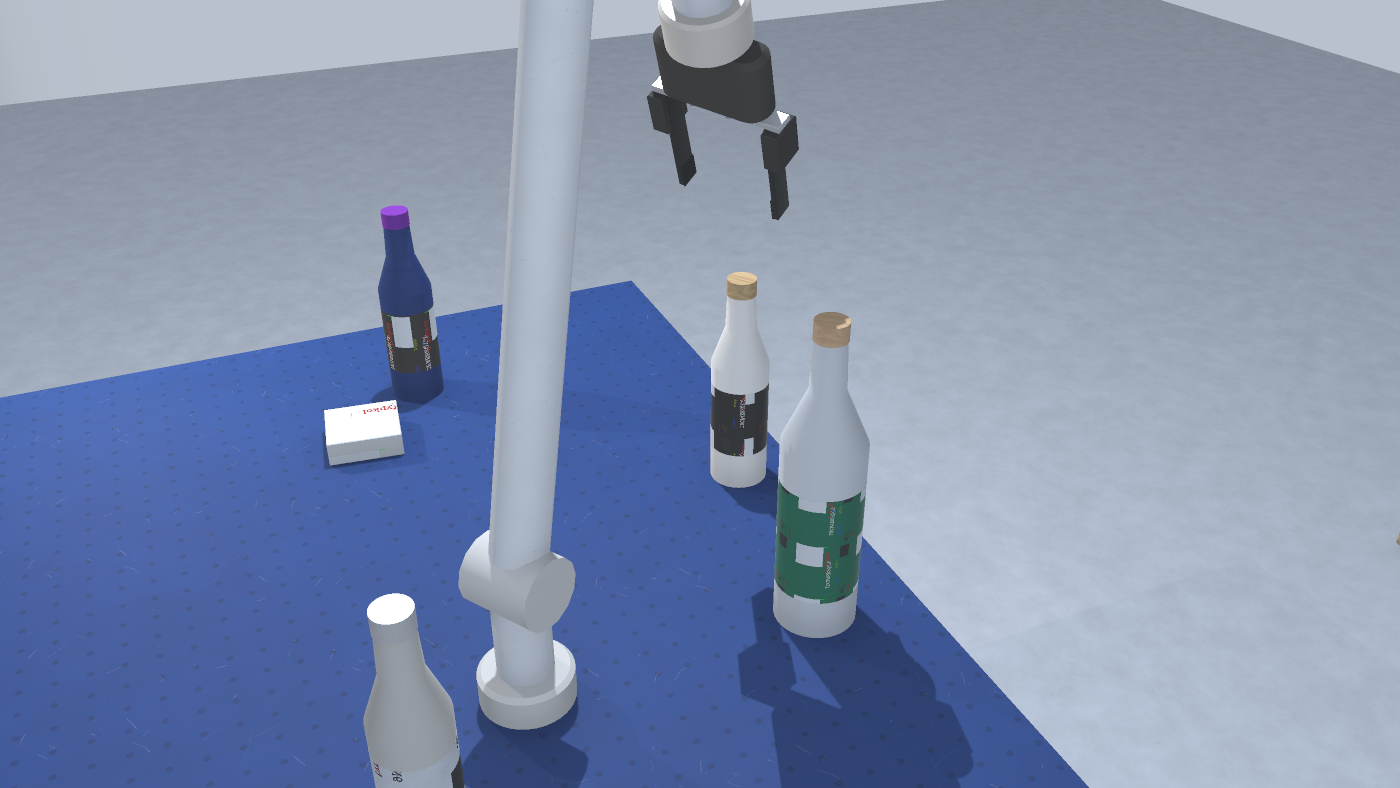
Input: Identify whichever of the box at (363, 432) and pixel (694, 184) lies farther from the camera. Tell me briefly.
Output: Pixel (694, 184) sits farther back.
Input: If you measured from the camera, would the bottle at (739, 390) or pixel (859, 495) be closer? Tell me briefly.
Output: Going with pixel (859, 495).
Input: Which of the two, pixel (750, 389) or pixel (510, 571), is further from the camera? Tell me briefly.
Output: It would be pixel (750, 389).
